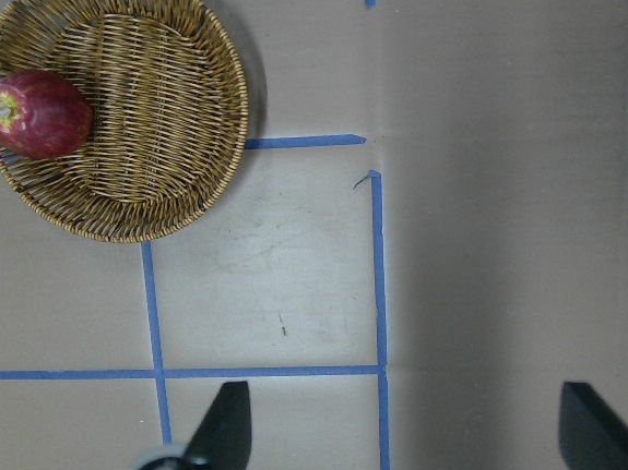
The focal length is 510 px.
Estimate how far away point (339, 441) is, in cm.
54.5
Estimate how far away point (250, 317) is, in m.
0.525
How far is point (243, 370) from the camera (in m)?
0.536
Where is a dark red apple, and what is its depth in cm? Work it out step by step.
Position in the image: (45, 112)
Opposite edges: (46, 71), (46, 157)
Apparent span = 157 - 71 = 86 px
Actual span ≈ 7.6 cm
Distance = focal length · actual span / apparent span = 510 · 7.6 / 86 = 45.1 cm
